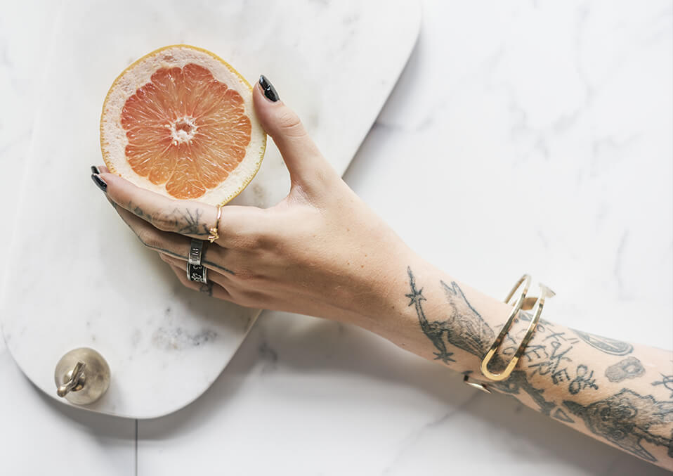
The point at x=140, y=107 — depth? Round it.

~34cm

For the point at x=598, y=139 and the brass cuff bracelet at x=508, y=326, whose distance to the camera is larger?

The point at x=598, y=139

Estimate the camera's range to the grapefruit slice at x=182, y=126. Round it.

~34cm

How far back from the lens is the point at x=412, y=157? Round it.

~40cm

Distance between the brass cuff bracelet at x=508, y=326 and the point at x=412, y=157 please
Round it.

~12cm

